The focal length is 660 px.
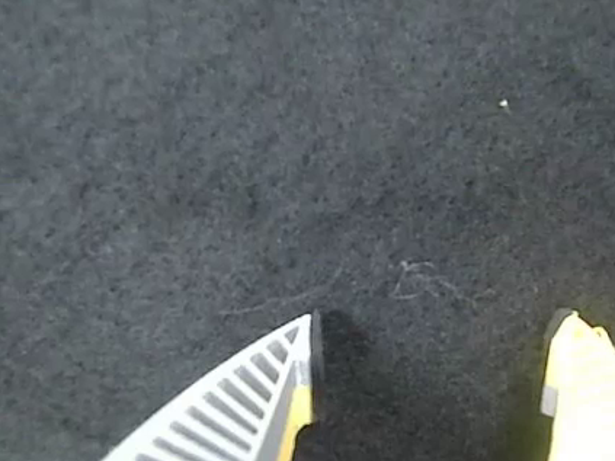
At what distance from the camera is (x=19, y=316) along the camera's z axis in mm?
166

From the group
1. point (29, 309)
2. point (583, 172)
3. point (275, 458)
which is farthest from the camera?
point (29, 309)

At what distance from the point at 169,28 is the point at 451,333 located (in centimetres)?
9.6

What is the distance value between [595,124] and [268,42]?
76 millimetres

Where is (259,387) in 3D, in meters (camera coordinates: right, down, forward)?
(-0.008, 0.027, 0.113)

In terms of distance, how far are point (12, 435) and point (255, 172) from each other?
3.50 inches

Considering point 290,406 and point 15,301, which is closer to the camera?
point 290,406

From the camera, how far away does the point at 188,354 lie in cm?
16.0

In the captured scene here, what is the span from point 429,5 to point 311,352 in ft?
0.266

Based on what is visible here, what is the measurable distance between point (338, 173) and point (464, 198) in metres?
0.030

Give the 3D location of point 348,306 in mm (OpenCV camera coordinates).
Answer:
(10, 18, 154)

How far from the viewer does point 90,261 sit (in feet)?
0.532

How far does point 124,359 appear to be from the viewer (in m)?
0.163

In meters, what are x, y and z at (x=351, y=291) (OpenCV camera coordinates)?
(0.010, 0.014, 0.154)

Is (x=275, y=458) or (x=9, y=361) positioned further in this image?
(x=9, y=361)

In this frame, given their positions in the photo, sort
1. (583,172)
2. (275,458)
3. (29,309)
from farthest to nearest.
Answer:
(29,309) > (583,172) > (275,458)

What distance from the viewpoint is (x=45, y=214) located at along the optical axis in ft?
0.534

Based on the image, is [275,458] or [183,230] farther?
[183,230]

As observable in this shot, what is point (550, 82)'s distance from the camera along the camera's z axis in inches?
5.69

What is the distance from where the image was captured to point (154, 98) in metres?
0.157

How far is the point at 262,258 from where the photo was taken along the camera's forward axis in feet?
0.513

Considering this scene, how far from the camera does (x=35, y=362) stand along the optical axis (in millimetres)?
166
